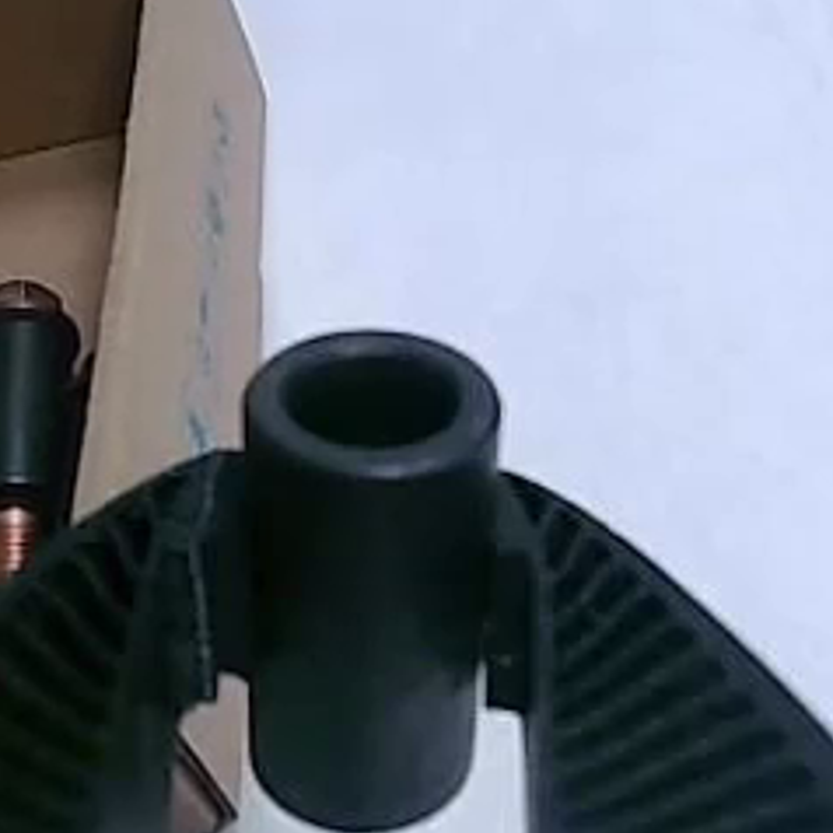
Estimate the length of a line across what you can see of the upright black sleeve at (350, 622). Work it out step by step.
Real size ≈ 4.2 cm
Edge pixels: (310, 824), (408, 333)
Size in the image = √((408 - 310)² + (824 - 333)²) = 501 px
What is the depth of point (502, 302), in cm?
25.2
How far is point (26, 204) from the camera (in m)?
0.30
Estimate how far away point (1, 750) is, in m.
0.09
